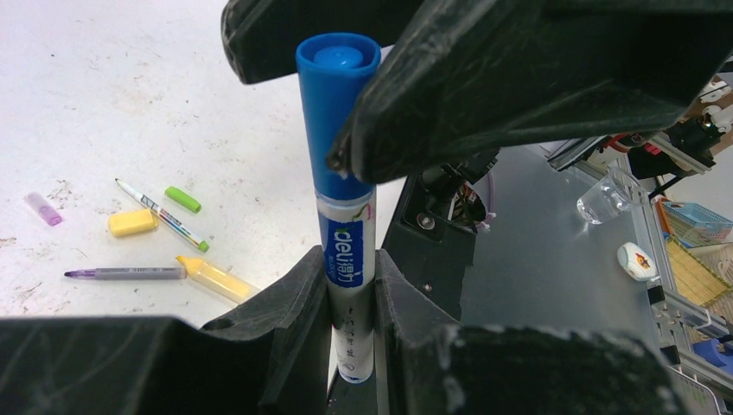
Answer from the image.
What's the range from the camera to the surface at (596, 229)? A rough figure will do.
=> It's roughly 74 cm from the lens.
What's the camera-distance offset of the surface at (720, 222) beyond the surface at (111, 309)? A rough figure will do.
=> I'd say 182 cm.
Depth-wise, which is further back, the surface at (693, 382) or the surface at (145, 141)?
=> The surface at (693, 382) is the more distant one.
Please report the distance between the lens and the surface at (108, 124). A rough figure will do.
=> Roughly 46 cm from the viewpoint.
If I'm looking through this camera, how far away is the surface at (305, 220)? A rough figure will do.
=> Somewhere near 50 cm.
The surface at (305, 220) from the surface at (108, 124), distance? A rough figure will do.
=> They're about 27 cm apart.
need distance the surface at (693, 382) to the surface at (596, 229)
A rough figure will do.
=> Approximately 29 cm.
